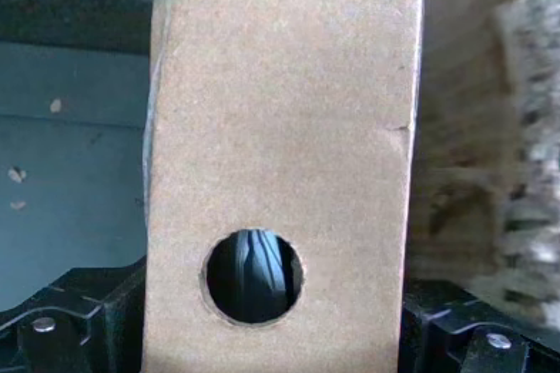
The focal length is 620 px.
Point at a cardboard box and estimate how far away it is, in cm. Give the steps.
Position in the image: (291, 13)
Edge pixels: (150, 193), (404, 204)
Apparent size = √((404 − 150)² + (204 − 193)²) = 254 px
True size ≈ 4.9 cm
Distance from the camera = focal length × true size ÷ apparent size = 620 × 4.9 ÷ 254 = 12.0 cm
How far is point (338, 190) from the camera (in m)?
0.120
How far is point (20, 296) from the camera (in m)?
0.357
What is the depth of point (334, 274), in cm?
12.0
